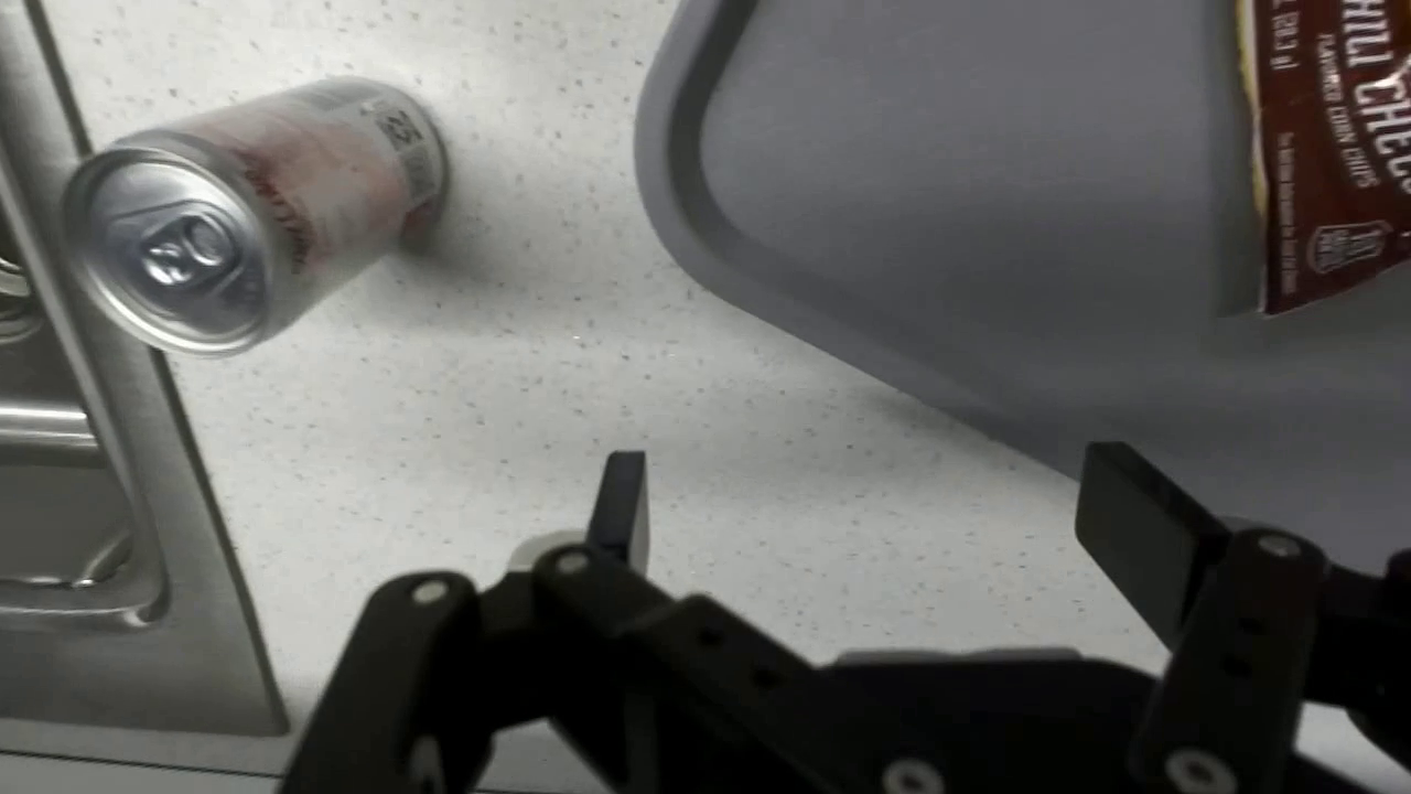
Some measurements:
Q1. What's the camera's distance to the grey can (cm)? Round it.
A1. 19 centimeters

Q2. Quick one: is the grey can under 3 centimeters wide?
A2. no

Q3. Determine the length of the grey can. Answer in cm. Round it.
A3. 11 centimeters

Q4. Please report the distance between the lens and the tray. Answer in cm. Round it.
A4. 27 centimeters

